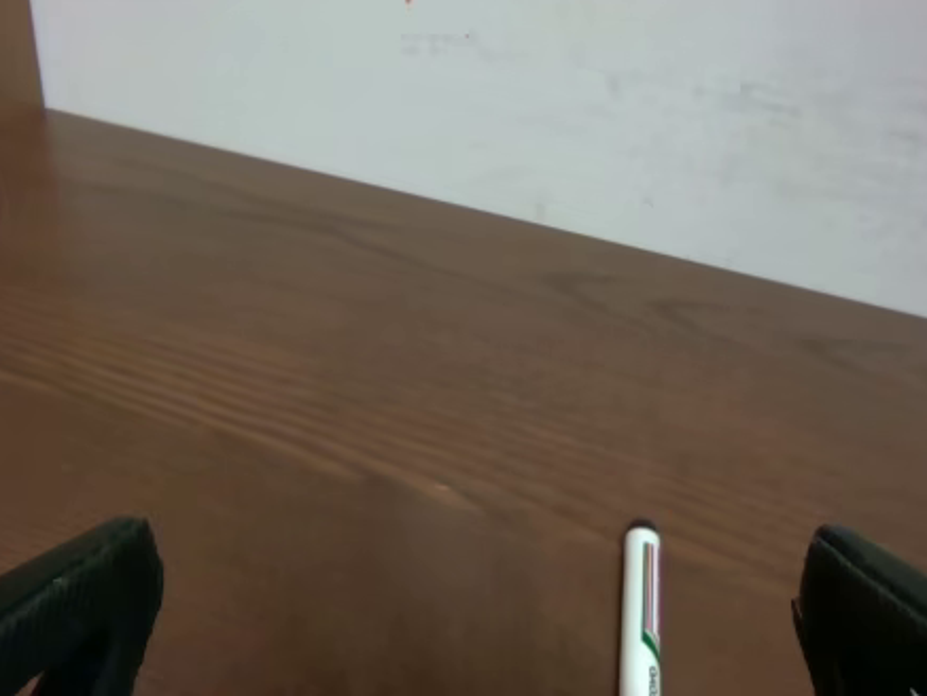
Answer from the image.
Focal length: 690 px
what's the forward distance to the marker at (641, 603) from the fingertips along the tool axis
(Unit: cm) 12.9 centimetres
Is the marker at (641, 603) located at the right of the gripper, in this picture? yes
